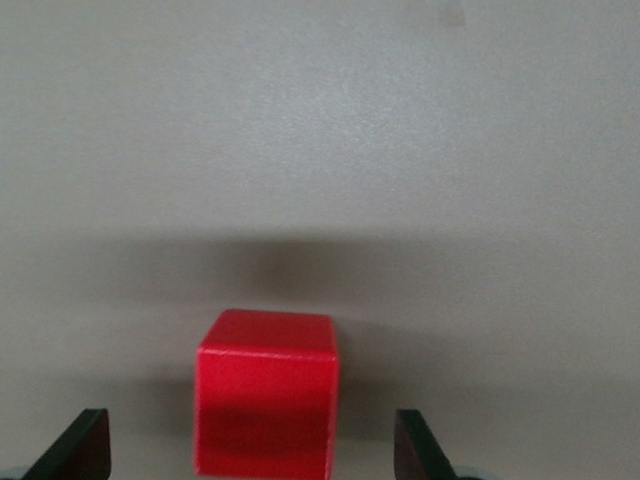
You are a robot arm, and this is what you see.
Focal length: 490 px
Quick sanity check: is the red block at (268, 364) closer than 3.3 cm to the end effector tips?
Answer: Yes
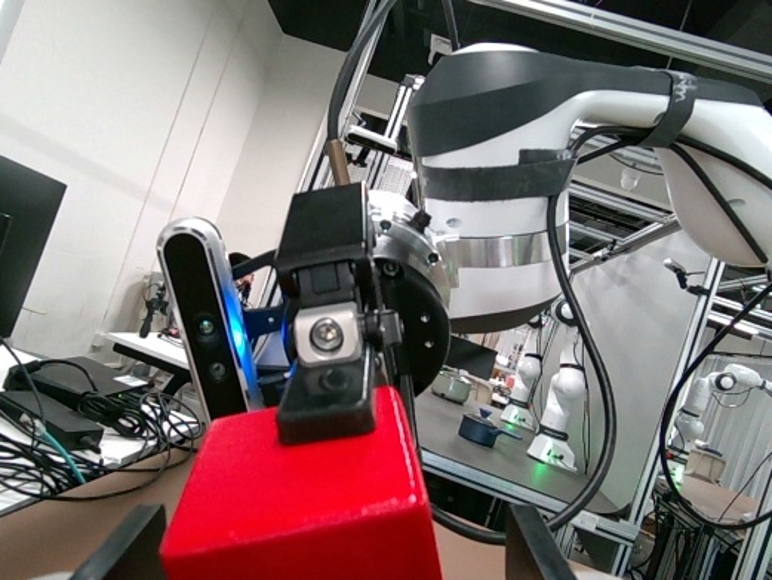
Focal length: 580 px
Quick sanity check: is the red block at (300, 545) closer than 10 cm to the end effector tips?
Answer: Yes
